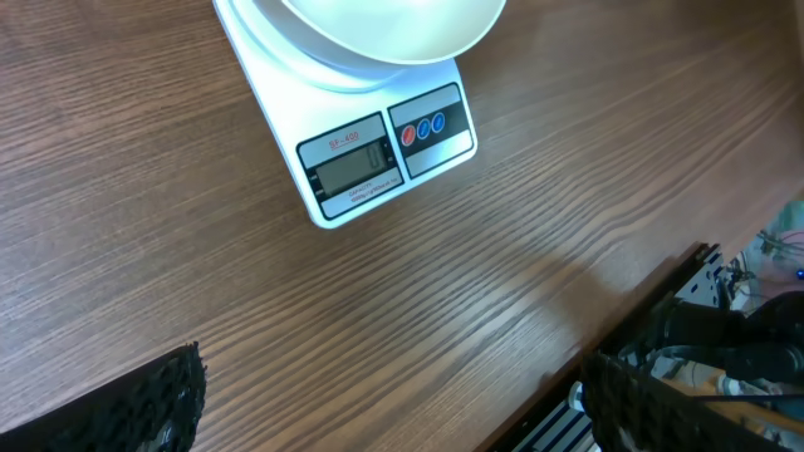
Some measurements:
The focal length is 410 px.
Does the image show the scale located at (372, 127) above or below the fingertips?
above
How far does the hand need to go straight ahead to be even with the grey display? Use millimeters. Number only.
202
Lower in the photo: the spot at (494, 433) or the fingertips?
the spot at (494, 433)
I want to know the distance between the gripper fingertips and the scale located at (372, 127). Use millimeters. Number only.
215
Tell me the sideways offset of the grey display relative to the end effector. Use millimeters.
left 28
